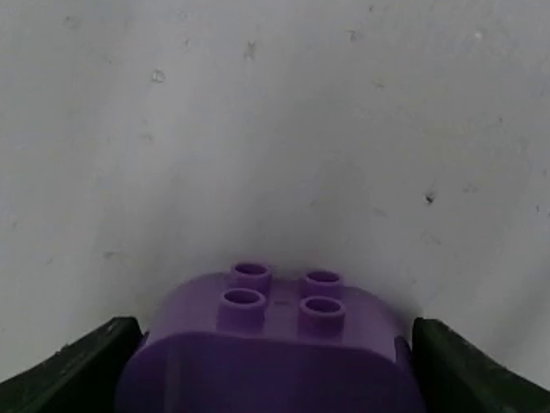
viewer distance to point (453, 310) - 0.146 m
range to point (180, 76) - 0.133 m
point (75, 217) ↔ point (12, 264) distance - 0.022 m
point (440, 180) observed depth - 0.136 m
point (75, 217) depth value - 0.147 m
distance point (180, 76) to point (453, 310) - 0.080 m
